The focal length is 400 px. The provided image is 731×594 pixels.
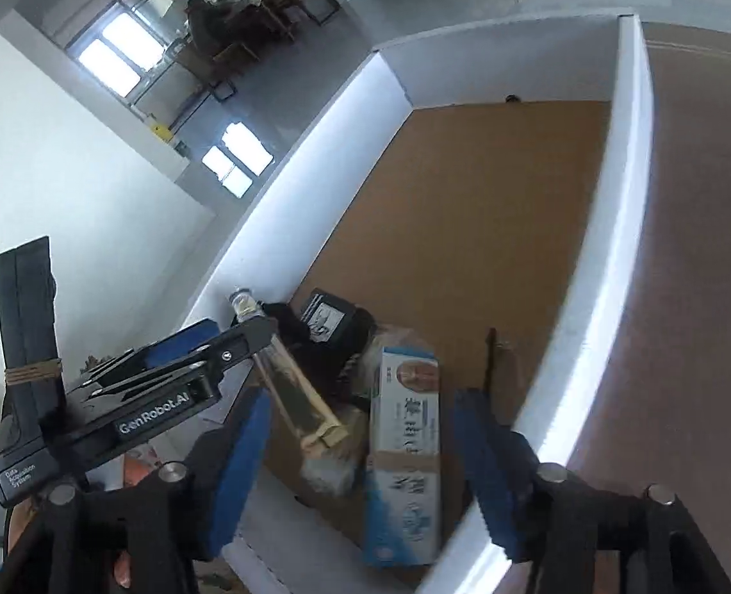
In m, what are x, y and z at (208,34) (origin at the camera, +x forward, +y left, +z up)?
(3.355, 1.647, 2.803)

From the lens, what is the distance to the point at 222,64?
3.59 m

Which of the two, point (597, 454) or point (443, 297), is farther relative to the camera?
point (443, 297)

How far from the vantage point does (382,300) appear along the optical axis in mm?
335

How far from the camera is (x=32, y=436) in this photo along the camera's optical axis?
10.7cm

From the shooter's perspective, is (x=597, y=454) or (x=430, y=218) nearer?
(x=597, y=454)

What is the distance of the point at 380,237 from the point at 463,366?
0.524 feet

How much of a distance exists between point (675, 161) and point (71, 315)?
7.856 feet

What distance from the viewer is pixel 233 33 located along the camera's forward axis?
343.0cm

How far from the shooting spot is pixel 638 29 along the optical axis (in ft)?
0.67

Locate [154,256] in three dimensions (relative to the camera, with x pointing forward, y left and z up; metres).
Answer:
(2.030, 1.187, 0.232)

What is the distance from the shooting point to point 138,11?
3.27 meters

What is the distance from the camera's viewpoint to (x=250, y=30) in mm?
3409

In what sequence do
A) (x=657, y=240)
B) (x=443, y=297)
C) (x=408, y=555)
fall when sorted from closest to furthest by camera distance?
(x=408, y=555) → (x=657, y=240) → (x=443, y=297)

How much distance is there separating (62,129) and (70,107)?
4.83 inches

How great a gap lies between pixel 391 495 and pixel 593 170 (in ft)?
0.92

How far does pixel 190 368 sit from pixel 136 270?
219.2 centimetres

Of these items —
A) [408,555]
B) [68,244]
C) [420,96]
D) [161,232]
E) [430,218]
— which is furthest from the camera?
[161,232]

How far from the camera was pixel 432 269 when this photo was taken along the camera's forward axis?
32.4cm

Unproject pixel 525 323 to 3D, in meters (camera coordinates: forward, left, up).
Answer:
(0.256, -0.108, -0.018)

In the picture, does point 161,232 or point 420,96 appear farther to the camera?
point 161,232

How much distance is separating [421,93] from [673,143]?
0.30 metres

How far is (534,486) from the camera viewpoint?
0.07 m
